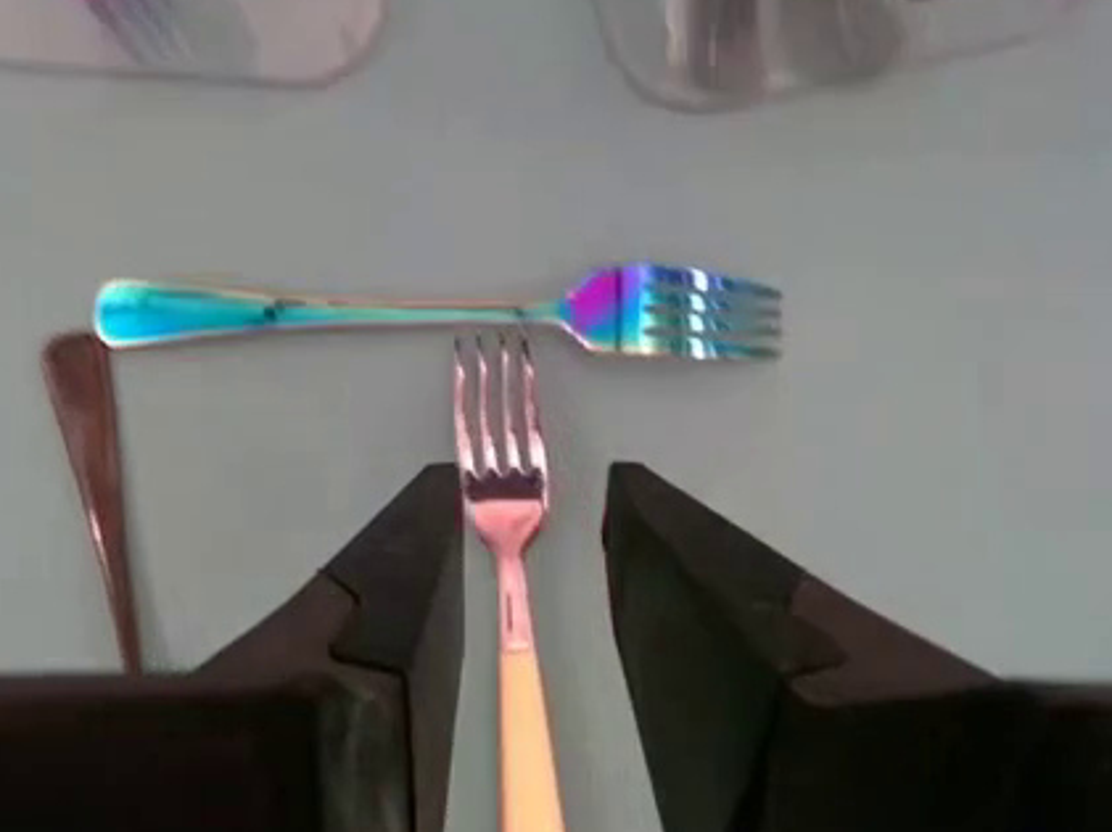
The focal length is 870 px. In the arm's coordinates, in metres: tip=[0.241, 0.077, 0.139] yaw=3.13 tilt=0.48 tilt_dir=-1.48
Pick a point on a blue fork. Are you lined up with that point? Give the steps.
Blue fork: pixel (429, 310)
Spot straight below the gripper: (510, 491)
Error right in the picture ≈ -0.024 m
Error up in the picture ≈ 0.054 m
Picture right, in the arm's axes = (cos(yaw), sin(yaw)) = (cos(3.13), sin(3.13)) = (-1.000, 0.012)
Picture up, in the arm's axes = (-sin(yaw), cos(yaw)) = (-0.012, -1.000)
Move = error right * picture right + error up * picture up = -0.024 * (-1.000, 0.012) + 0.054 * (-0.012, -1.000) = (0.023, -0.054) m
Goal = tip + move = (0.241, 0.077) + (0.023, -0.054) = (0.264, 0.023) m
Distance to move = sqrt(0.023^2 + (-0.054)^2) = 0.059 m
Lined up (within 0.02 m)? 0.059 >= 0.02, so no
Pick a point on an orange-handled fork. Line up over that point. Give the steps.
Orange-handled fork: pixel (505, 468)
Spot straight below the gripper: (510, 491)
Error right in the picture ≈ -0.001 m
Error up in the picture ≈ 0.006 m
Picture right, in the arm's axes = (cos(yaw), sin(yaw)) = (cos(3.13), sin(3.13)) = (-1.000, 0.012)
Picture up, in the arm's axes = (-sin(yaw), cos(yaw)) = (-0.012, -1.000)
Move = error right * picture right + error up * picture up = -0.001 * (-1.000, 0.012) + 0.006 * (-0.012, -1.000) = (0.001, -0.006) m
Goal = tip + move = (0.241, 0.077) + (0.001, -0.006) = (0.242, 0.071) m
Distance to move = sqrt(0.001^2 + (-0.006)^2) = 0.006 m
Lined up before the move (within 0.02 m)? 0.006 < 0.02, so yes
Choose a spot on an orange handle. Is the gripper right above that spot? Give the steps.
Orange handle: pixel (526, 756)
Spot straight below the gripper: (510, 491)
Error right in the picture ≈ 0.004 m
Error up in the picture ≈ -0.074 m
Picture right, in the arm's axes = (cos(yaw), sin(yaw)) = (cos(3.13), sin(3.13)) = (-1.000, 0.012)
Picture up, in the arm's axes = (-sin(yaw), cos(yaw)) = (-0.012, -1.000)
Move = error right * picture right + error up * picture up = 0.004 * (-1.000, 0.012) + (-0.074) * (-0.012, -1.000) = (-0.003, 0.074) m
Goal = tip + move = (0.241, 0.077) + (-0.003, 0.074) = (0.238, 0.151) m
Distance to move = sqrt((-0.003)^2 + 0.074^2) = 0.074 m
Lined up (within 0.02 m)? 0.074 >= 0.02, so no
